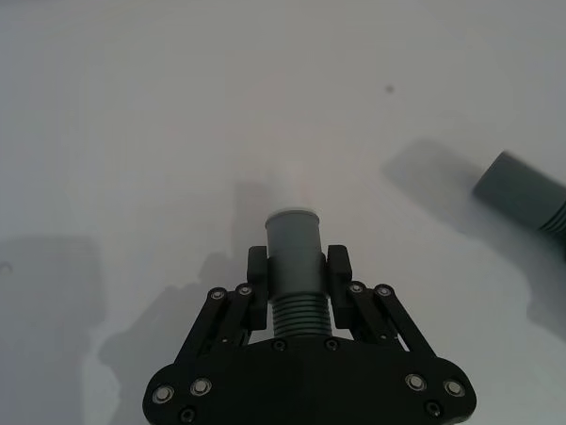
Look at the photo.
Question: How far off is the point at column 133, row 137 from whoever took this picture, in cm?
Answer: 17.3cm

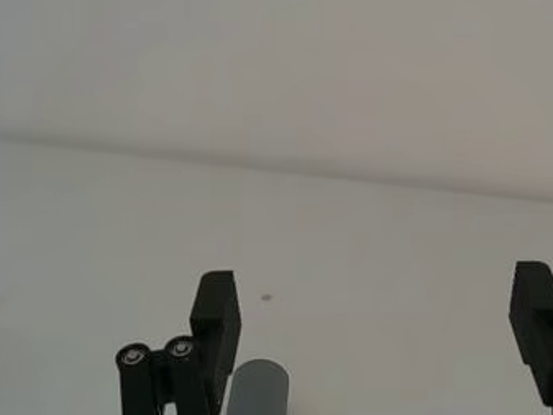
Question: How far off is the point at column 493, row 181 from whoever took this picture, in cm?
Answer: 46.9cm

